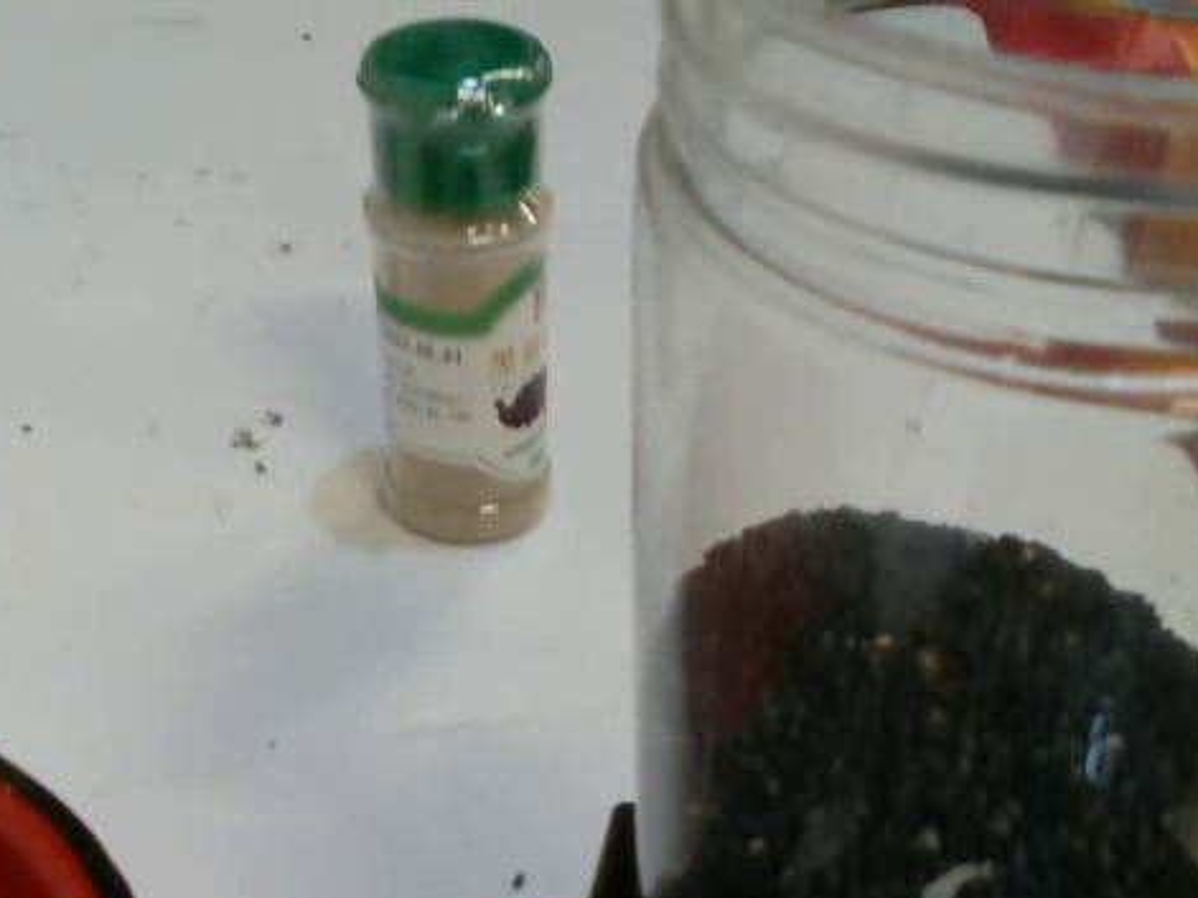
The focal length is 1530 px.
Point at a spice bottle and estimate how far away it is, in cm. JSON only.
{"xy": [459, 204], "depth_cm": 29.6}
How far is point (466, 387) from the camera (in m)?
0.322
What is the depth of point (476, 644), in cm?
32.5
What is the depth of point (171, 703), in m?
0.312
